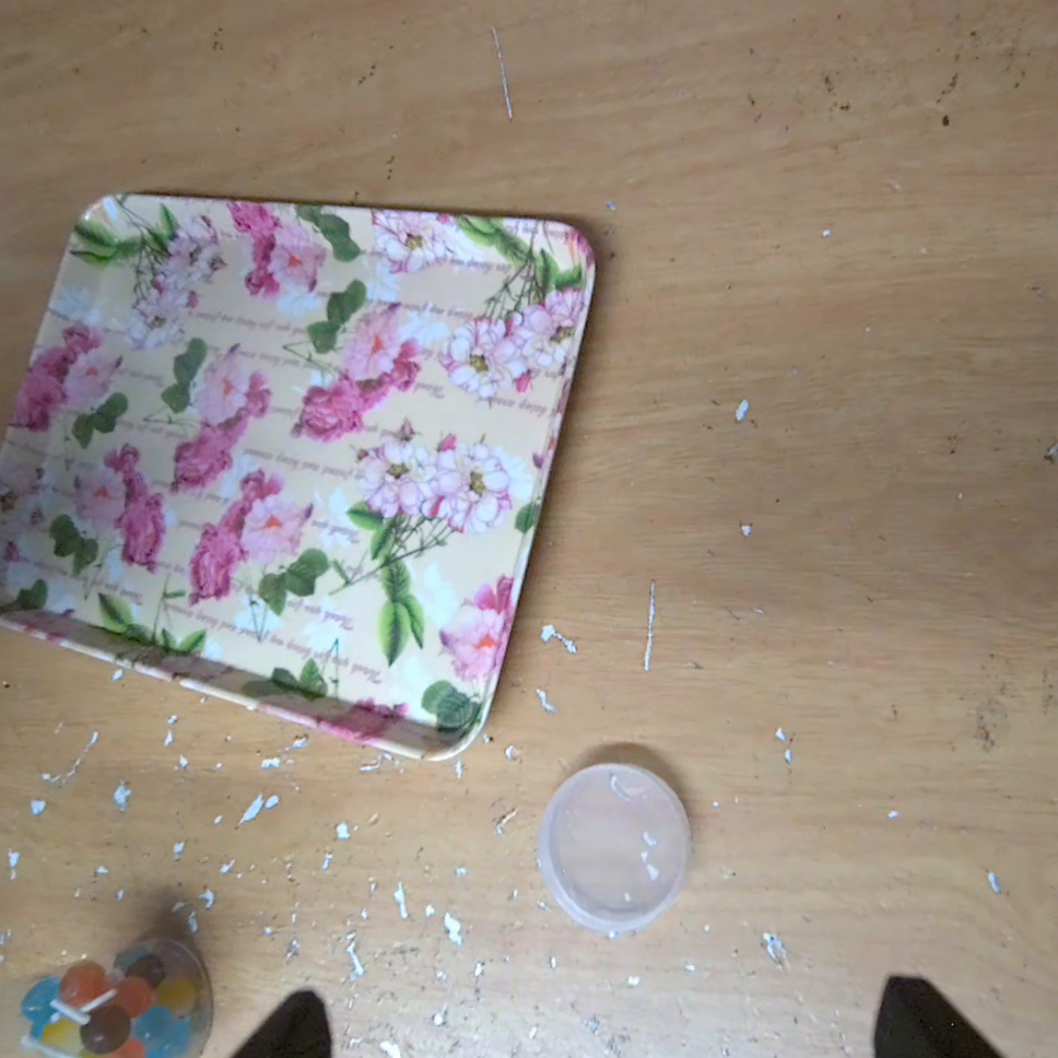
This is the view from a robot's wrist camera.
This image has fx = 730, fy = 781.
<question>Depth of the translucent lid @ (616, 816) from the viewer? Use inches. Leave out the unit.</question>
<answer>10.7</answer>
<question>Would the translucent lid @ (616, 816) make it through a 5 inches-wide passage?</question>
<answer>Yes.</answer>
<question>What is the direct line distance between the translucent lid @ (616, 816) and the flowered tray @ (260, 516)? Use inches. Leave out the unit.</question>
<answer>8.1</answer>
<question>Work out how far the flowered tray @ (260, 516) is from the camera's viewpoint. Use inches. Leave out the unit.</question>
<answer>13.3</answer>
